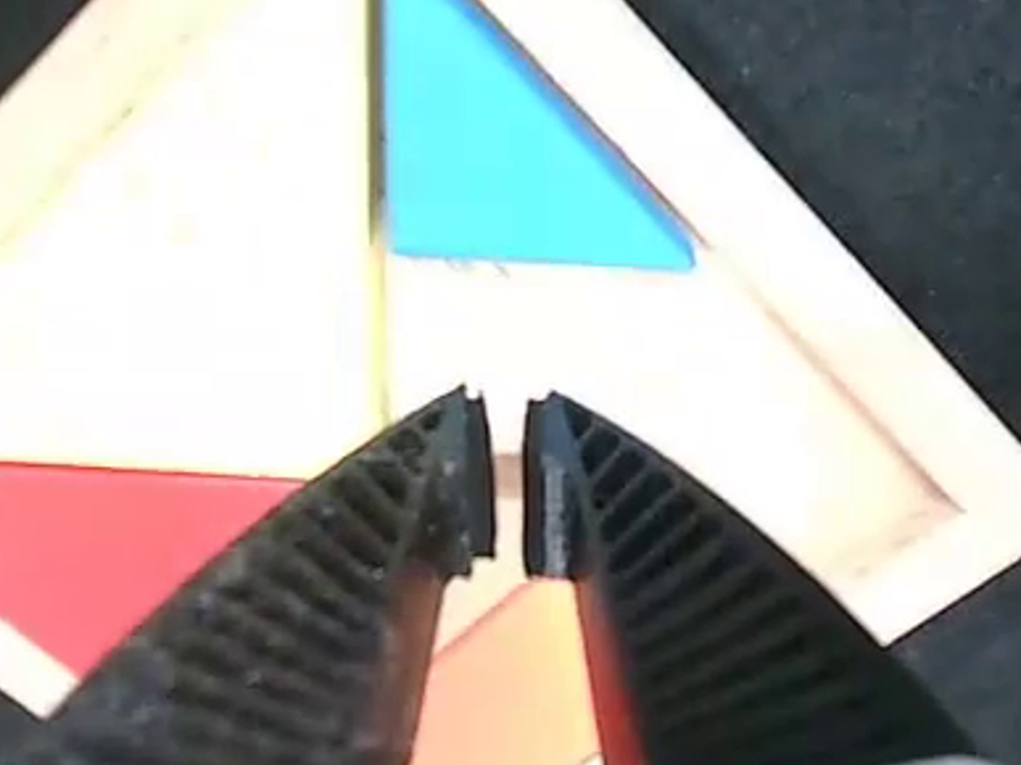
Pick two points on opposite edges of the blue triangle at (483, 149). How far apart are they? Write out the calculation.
Actual size: about 2.5 cm
Edge pixels: (391, 234), (551, 88)
Apparent size = sqrt((551 - 391)^2 + (234 - 88)^2) = 217 px
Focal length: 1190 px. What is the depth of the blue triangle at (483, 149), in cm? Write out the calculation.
Depth = focal length * actual size / apparent size = 1190 * 2.5 / 217 = 13.7 cm
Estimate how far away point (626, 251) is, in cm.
14.0
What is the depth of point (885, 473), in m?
0.155
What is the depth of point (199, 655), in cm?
9.1
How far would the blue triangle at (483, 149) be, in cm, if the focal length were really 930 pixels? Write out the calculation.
Depth = focal length * actual size / apparent size = 930 * 2.5 / 217 = 10.7 cm
